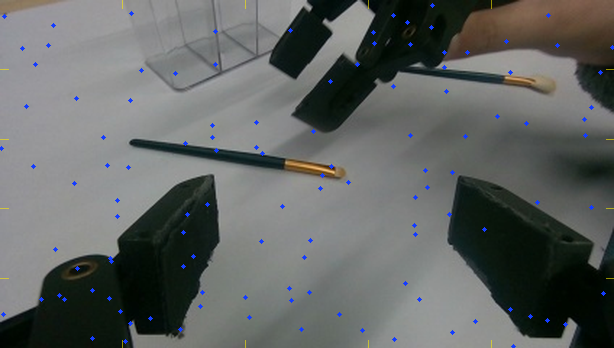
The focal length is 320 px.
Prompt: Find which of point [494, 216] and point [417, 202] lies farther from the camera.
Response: point [417, 202]

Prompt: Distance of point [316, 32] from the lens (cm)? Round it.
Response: 20 centimetres

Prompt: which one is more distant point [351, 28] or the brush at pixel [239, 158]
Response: point [351, 28]

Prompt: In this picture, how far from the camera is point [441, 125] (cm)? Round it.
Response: 27 centimetres

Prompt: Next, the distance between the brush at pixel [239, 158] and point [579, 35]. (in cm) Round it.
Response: 21 centimetres

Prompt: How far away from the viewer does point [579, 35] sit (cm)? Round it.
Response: 17 centimetres

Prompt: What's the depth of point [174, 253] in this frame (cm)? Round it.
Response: 7 centimetres

